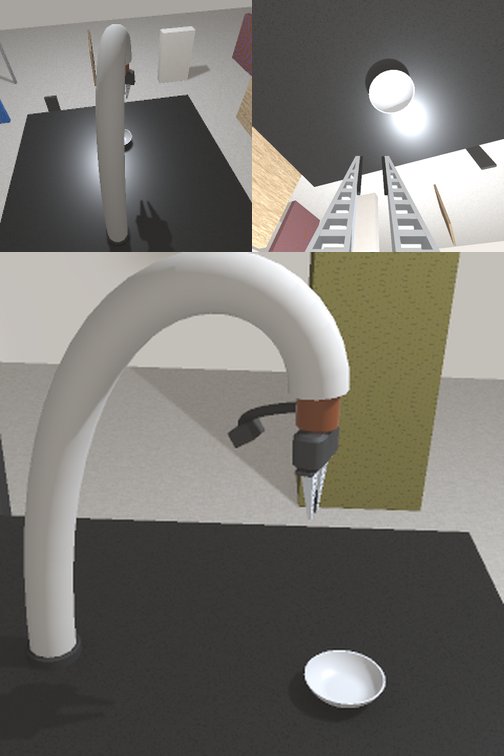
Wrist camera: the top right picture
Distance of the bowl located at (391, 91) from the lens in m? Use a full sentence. The camera's distance to the bowl located at (391, 91) comes out to 0.435 m.
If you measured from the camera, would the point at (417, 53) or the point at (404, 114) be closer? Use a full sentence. Of the point at (417, 53) and the point at (404, 114), the camera is closer to the point at (417, 53).
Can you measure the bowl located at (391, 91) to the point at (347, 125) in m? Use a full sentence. From the bowl located at (391, 91) to the point at (347, 125) it is 0.188 m.
